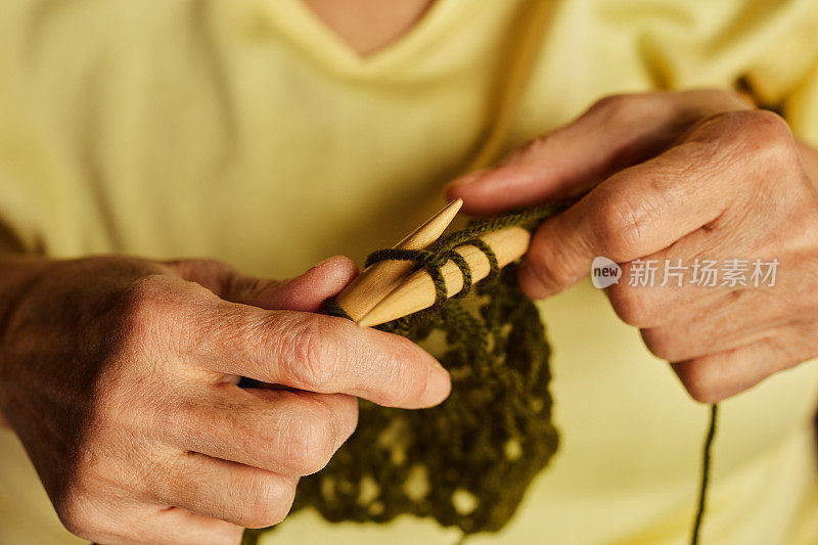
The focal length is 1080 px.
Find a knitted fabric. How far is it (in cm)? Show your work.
Pixel: (469, 423)
Edges: (383, 521), (551, 207)
Apparent span = √((551 - 383)² + (521 - 207)²) = 356 px
Real span ≈ 10.9 cm
Depth = focal length × real span / apparent span = 1080 × 10.9 / 356 = 33.1 cm
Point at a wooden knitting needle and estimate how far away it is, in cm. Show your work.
Pixel: (452, 274)
Edges: (360, 323), (530, 233)
Apparent span = √((530 - 360)² + (323 - 233)²) = 192 px
Real span ≈ 4.5 cm
Depth = focal length × real span / apparent span = 1080 × 4.5 / 192 = 25.3 cm
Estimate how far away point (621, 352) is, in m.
0.334
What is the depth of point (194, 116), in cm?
33.8
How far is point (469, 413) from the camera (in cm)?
33.3
